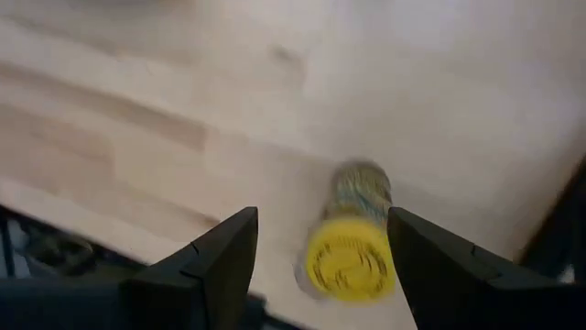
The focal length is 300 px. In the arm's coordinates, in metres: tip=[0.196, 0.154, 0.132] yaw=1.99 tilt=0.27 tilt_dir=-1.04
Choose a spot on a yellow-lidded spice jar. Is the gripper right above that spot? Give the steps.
Yellow-lidded spice jar: pixel (350, 252)
Spot straight below the gripper: (355, 124)
Offset right in the picture ≈ 0.009 m
Offset up in the picture ≈ -0.038 m
Picture right, in the arm's axes = (cos(yaw), sin(yaw)) = (cos(1.99), sin(1.99)) = (-0.407, 0.913)
Picture up, in the arm's axes = (-sin(yaw), cos(yaw)) = (-0.913, -0.407)
Move = offset right × picture right + offset up × picture up = 0.009 × (-0.407, 0.913) + (-0.038) × (-0.913, -0.407) = (0.031, 0.024) m
Goal = tip + move = (0.196, 0.154) + (0.031, 0.024) = (0.227, 0.178) m
Distance to move = √(0.031² + 0.024²) = 0.039 m
Lined up (within 0.02 m)? 0.039 ≥ 0.02, so no
